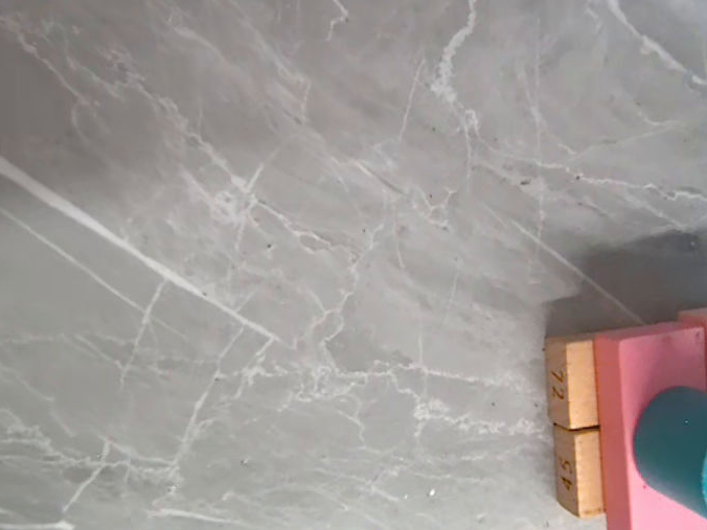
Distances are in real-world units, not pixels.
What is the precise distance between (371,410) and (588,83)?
0.116m

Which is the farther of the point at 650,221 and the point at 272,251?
the point at 650,221

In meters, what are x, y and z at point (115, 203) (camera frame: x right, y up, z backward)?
(-0.060, 0.014, -0.193)

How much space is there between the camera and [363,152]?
0.669 ft

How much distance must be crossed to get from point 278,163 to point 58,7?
2.47 inches

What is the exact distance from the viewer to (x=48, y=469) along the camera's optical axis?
0.625 feet

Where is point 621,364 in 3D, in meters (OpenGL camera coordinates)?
(0.075, -0.026, -0.188)

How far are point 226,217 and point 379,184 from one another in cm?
4.3

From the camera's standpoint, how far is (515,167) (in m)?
0.212

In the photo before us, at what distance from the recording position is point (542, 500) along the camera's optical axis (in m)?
0.215

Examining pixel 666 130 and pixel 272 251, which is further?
pixel 666 130

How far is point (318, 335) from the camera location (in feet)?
0.663

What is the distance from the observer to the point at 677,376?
0.624 ft

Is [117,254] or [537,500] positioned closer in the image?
[117,254]

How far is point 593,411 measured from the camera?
0.662 feet

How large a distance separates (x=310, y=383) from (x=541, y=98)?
0.347ft

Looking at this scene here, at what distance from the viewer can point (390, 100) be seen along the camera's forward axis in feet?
0.673

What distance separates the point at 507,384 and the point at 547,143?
0.070 metres

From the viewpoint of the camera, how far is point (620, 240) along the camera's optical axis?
0.219m

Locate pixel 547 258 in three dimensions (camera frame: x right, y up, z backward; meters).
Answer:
(0.061, 0.002, -0.214)

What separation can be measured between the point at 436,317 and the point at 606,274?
58 millimetres
